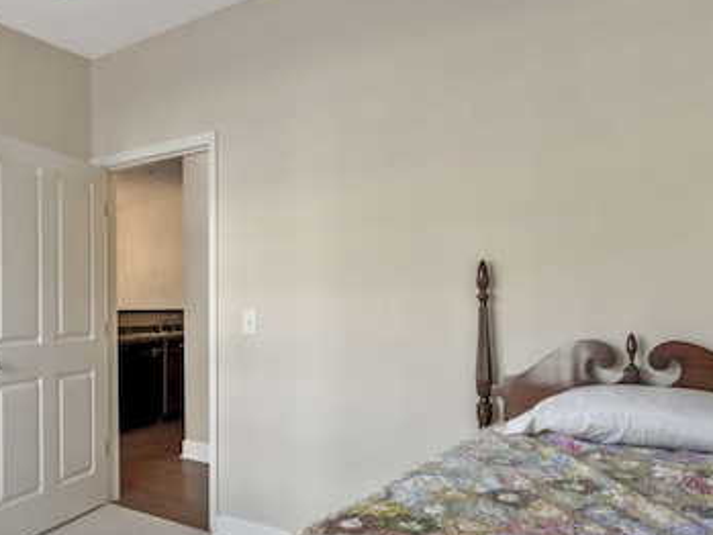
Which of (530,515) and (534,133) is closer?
(530,515)

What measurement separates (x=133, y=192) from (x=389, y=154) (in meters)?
4.22

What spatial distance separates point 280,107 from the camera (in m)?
2.67

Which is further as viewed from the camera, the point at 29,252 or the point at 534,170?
the point at 29,252

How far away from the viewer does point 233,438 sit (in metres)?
2.68

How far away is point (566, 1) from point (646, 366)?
131cm

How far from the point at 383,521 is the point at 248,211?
1.96 meters

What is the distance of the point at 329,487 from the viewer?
2.40 m

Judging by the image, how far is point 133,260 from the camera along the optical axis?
593cm

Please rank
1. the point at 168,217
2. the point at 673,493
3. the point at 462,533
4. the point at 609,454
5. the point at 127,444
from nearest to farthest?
the point at 462,533
the point at 673,493
the point at 609,454
the point at 127,444
the point at 168,217

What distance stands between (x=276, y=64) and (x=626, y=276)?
181 cm

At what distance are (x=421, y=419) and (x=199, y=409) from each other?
2.56m

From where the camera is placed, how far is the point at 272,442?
2.58 m

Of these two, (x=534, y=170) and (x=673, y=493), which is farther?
(x=534, y=170)

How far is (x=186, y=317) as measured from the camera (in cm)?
425

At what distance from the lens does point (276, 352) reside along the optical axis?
8.55 feet

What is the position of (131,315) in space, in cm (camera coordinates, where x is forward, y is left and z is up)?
(565, 244, -53)

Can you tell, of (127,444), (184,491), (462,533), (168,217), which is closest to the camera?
(462,533)

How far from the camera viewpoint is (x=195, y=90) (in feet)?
9.65

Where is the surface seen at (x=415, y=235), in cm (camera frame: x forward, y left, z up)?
(230, -23, 12)

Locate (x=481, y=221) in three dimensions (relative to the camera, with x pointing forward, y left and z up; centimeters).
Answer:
(217, -47, 16)

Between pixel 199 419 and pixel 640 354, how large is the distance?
11.0 ft

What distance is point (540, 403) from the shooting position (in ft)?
6.01
